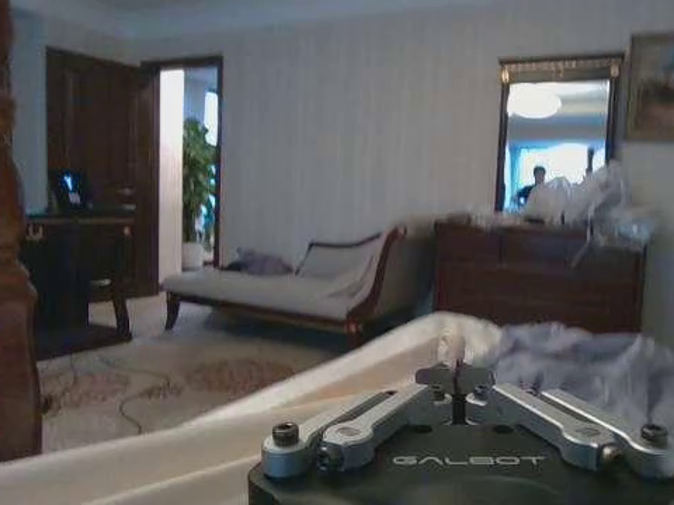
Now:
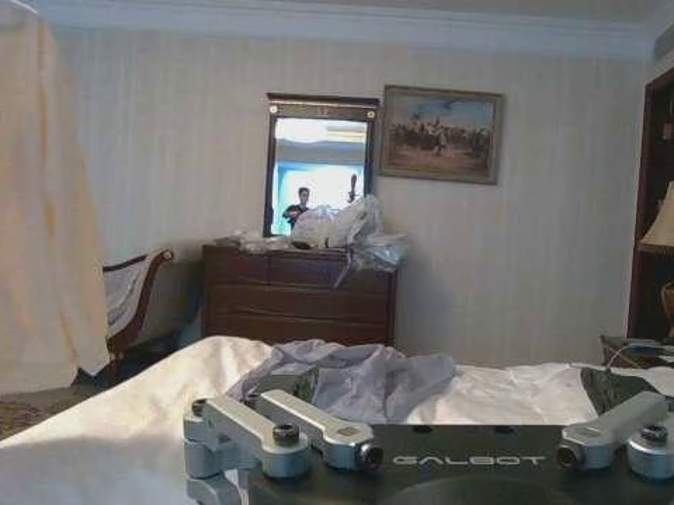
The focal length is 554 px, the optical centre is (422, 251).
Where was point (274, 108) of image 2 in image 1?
[506, 75]
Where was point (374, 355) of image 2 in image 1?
[631, 350]
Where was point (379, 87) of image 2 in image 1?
[625, 38]
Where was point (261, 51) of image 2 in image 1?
[493, 16]
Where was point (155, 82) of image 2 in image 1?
[391, 62]
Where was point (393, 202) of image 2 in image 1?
[642, 171]
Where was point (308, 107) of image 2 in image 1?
[542, 69]
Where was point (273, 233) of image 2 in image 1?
[505, 208]
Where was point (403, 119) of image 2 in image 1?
[654, 73]
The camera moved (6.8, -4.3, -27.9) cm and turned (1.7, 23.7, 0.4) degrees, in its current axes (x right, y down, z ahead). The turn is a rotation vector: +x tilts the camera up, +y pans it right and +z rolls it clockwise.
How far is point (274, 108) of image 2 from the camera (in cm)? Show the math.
Match in image 1: (506, 75)
Lens distortion: small
With the camera's turn undone = (506, 75) rotated by (-1.7, -23.7, -0.4) degrees = (272, 89)
Disparity in y = 89 - 108 = -19 px
Pixels from centre = 89 - 251 = -162 px
Depth = (focal length * move down - pixels from centre * move ahead) / disparity = (554 * (-4.3) - (-162) * (-27.9)) / (-19) = (-2382.2 - 4519.8) / (-19) = -6902 / (-19) = 363.3 cm
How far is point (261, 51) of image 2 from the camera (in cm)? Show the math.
Match in image 1: (493, 16)
Lens distortion: small
With the camera's turn undone = (493, 16) rotated by (-1.7, -23.7, -0.4) degrees = (258, 28)
Disparity in y = 28 - 51 = -23 px
Pixels from centre = 28 - 251 = -223 px
Depth = (focal length * move down - pixels from centre * move ahead) / disparity = (554 * (-4.3) - (-223) * (-27.9)) / (-23) = (-2382.2 - 6221.7) / (-23) = -8603.9 / (-23) = 374.1 cm
